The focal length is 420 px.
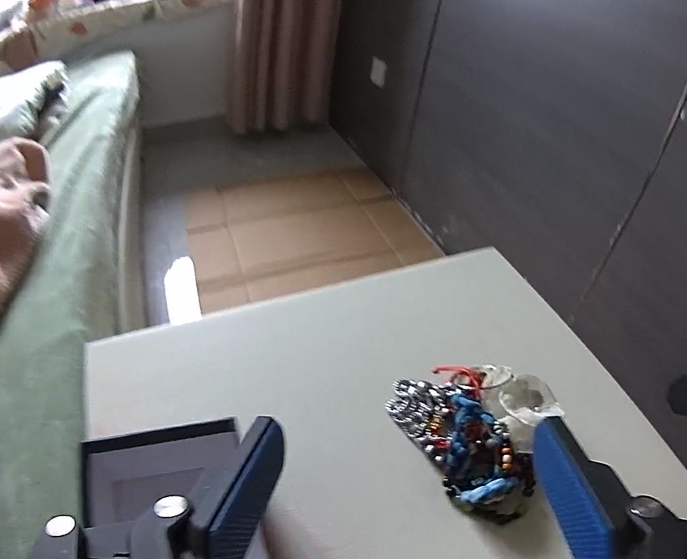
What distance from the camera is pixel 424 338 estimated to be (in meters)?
0.37

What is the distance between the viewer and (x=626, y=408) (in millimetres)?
304

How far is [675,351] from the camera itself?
0.55 m

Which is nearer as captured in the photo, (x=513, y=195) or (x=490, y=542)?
(x=490, y=542)

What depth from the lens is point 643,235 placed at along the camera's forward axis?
23.26 inches

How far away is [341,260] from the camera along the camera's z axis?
45.30 inches

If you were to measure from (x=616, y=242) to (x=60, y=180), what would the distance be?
96.1cm

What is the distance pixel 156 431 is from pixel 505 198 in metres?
0.89

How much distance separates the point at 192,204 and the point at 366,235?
59.2 cm

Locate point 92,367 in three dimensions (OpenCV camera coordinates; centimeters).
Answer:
(-22.1, 7.0, 31.2)

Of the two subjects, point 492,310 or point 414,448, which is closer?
point 414,448

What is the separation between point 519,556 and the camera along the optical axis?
0.22 m

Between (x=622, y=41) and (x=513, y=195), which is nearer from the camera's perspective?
(x=622, y=41)

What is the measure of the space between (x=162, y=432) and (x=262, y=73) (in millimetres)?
1546

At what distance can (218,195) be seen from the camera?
136.1cm

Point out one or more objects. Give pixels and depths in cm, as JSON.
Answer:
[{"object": "open black box", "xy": [158, 471], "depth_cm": 23.9}, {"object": "pale table", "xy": [335, 342], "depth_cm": 35.7}]

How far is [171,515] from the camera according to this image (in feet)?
0.23

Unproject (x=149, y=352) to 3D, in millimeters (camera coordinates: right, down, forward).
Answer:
(-169, 59, 331)
